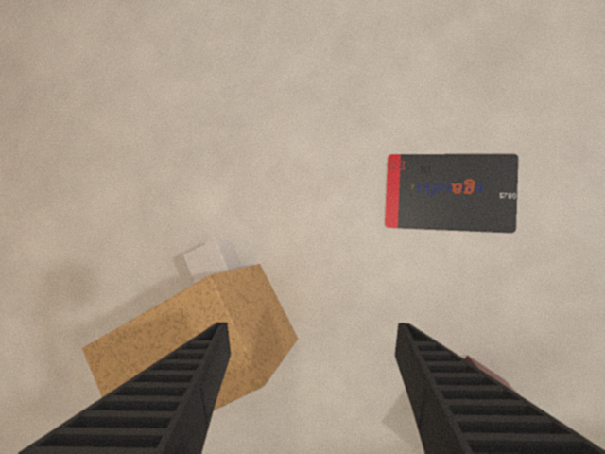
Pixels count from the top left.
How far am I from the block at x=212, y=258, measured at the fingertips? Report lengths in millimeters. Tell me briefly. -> Approximately 130 mm.
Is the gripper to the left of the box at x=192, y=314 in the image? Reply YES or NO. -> NO
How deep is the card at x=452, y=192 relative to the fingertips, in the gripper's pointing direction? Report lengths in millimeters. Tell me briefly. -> About 122 mm along the axis.
